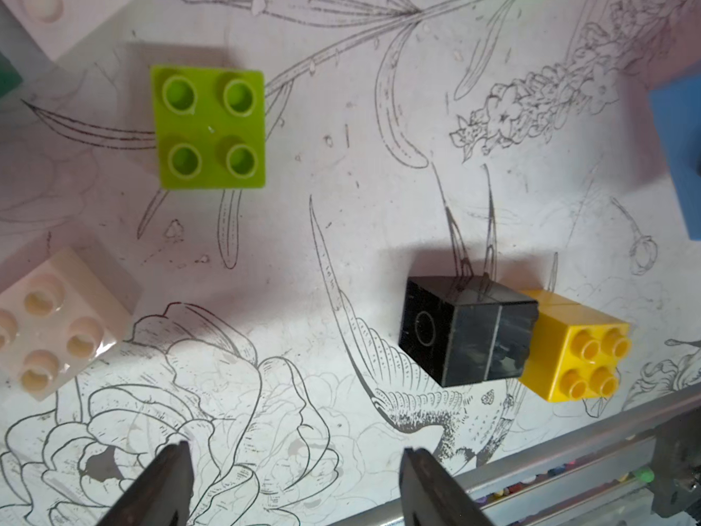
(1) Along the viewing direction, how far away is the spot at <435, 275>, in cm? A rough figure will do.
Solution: I'd estimate 17 centimeters.
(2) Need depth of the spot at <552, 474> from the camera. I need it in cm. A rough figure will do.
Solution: Maybe 24 centimeters.
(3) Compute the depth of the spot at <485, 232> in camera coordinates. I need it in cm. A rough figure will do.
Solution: Around 17 centimeters.
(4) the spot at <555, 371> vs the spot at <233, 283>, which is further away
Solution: That would be the spot at <555, 371>.
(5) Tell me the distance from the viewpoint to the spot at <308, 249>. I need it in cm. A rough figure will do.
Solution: Close to 14 centimeters.
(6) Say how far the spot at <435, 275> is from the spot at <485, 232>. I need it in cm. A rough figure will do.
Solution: My estimate is 3 centimeters.
